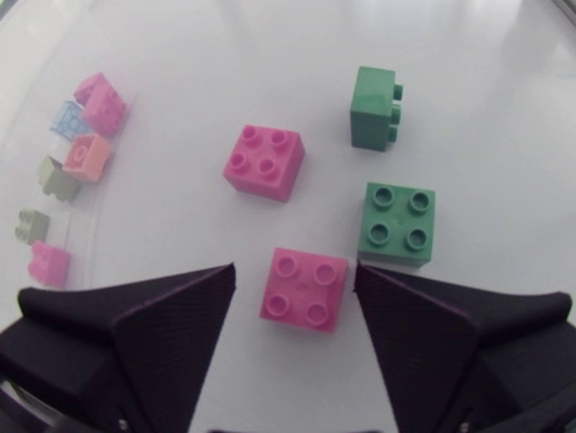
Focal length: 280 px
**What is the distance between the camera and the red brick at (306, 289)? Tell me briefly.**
0.112 m from the camera.

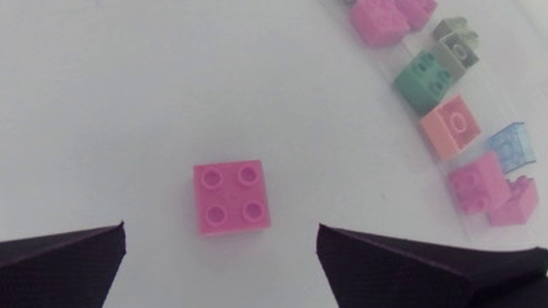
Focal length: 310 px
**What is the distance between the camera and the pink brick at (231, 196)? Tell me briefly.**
0.136 m from the camera.

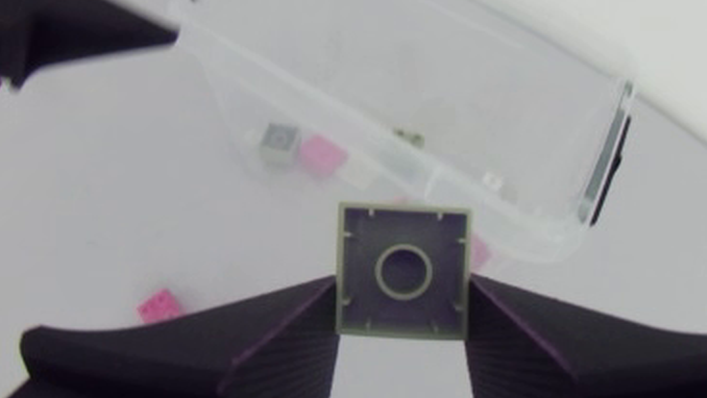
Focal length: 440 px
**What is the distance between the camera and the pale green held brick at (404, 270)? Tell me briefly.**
0.100 m from the camera.

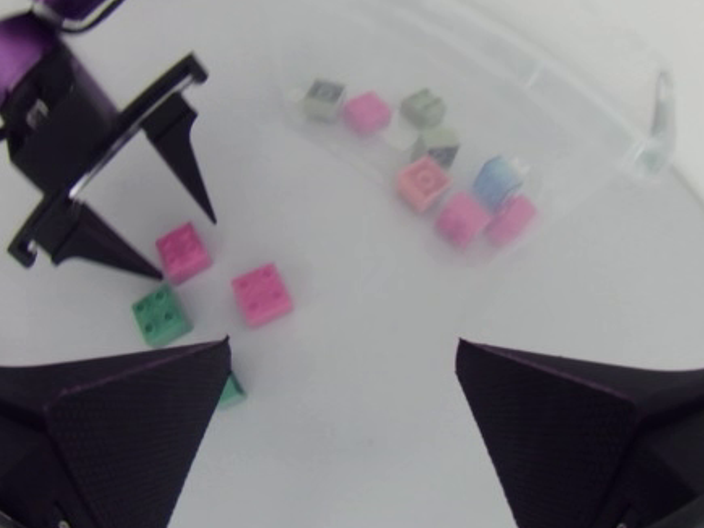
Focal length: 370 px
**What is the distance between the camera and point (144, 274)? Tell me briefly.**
0.216 m from the camera.

